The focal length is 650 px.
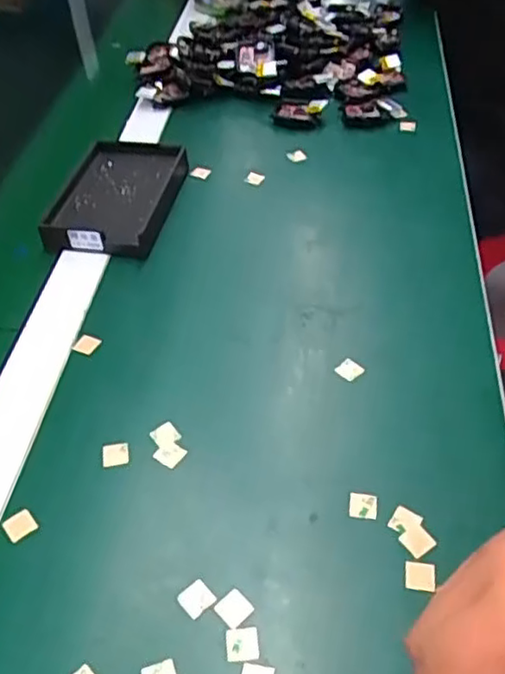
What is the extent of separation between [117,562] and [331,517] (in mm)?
122

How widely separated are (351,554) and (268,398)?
4.66 inches

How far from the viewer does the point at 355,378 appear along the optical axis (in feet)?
1.44

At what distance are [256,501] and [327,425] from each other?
0.07m

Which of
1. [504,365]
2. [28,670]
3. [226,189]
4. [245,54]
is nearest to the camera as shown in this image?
[28,670]

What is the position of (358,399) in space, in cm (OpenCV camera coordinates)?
(7.1, 4.2, 42.8)

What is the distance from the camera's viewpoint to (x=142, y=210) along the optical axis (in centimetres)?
55.3

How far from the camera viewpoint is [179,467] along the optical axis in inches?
15.52

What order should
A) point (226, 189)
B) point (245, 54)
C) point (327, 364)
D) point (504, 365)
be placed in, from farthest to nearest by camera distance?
point (504, 365), point (245, 54), point (226, 189), point (327, 364)

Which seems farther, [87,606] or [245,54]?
[245,54]

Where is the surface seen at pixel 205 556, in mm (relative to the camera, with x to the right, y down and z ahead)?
(-26, 121, 353)

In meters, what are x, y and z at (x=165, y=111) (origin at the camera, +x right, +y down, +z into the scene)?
(-0.093, -0.240, 0.704)

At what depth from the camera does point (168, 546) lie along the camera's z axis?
0.36 meters

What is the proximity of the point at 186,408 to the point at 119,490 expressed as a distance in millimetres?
68

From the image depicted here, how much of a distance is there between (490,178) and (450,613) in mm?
898

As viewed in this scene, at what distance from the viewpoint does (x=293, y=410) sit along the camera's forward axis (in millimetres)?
421

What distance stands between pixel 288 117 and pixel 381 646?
1.734ft

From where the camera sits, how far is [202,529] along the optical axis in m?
0.37

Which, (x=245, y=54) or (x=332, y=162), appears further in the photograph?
(x=245, y=54)

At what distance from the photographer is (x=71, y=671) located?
0.31 meters

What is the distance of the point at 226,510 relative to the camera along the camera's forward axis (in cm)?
37.4

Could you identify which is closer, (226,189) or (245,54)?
(226,189)

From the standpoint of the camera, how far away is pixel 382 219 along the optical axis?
0.56m
